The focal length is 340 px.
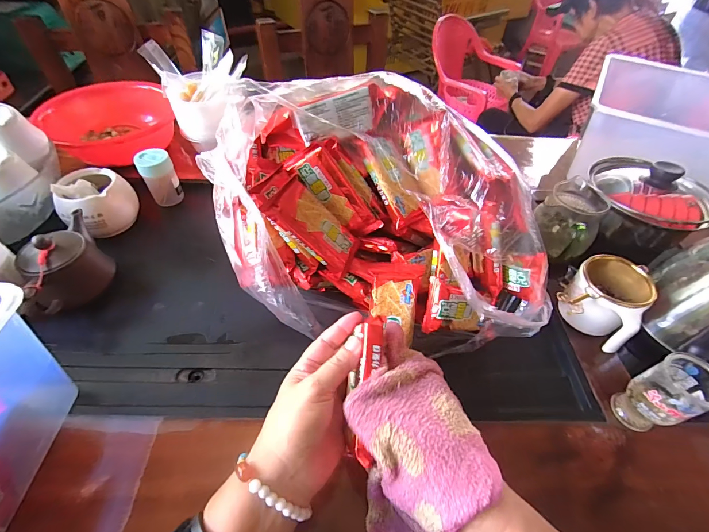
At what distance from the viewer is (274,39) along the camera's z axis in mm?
1023

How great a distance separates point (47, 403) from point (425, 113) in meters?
0.485

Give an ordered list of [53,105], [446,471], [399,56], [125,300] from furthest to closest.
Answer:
[399,56]
[53,105]
[125,300]
[446,471]

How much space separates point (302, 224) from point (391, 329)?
5.61 inches

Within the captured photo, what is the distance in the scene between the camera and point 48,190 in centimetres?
47.5

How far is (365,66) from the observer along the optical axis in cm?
124.1

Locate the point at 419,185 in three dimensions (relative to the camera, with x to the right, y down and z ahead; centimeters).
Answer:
(8.1, -10.0, 42.1)

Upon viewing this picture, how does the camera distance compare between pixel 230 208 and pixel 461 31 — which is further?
pixel 461 31

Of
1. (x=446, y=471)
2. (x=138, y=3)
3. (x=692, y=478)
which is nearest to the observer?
(x=446, y=471)

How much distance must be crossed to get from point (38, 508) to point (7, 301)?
0.666 feet

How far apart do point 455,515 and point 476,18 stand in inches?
104.45

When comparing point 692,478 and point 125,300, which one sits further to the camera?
point 125,300

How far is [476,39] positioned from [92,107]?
1.882 meters

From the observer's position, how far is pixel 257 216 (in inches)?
13.10

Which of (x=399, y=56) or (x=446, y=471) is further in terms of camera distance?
(x=399, y=56)

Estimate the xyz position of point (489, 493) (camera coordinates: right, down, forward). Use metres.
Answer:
(0.087, 0.147, 0.219)

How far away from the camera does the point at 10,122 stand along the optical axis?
0.455 meters

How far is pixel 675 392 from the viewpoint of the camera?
30.4cm

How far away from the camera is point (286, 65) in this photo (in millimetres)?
1080

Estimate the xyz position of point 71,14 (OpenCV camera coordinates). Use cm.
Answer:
(-81.1, -72.0, 97.2)

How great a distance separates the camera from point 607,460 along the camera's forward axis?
0.333 metres

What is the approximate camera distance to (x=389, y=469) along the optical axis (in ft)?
0.810

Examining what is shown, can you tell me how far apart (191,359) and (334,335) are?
0.198m
